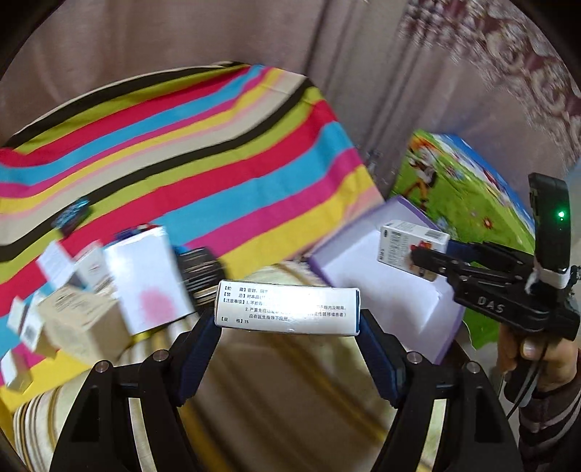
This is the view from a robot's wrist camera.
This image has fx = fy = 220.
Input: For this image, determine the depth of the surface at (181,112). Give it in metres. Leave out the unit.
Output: 0.47
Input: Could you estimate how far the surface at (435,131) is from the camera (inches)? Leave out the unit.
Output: 29
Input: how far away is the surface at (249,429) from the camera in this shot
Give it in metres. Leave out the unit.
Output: 0.10
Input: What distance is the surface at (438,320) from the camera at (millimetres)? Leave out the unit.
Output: 353
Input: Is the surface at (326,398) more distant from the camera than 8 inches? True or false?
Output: false
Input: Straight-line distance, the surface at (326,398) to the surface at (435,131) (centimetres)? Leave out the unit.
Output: 111
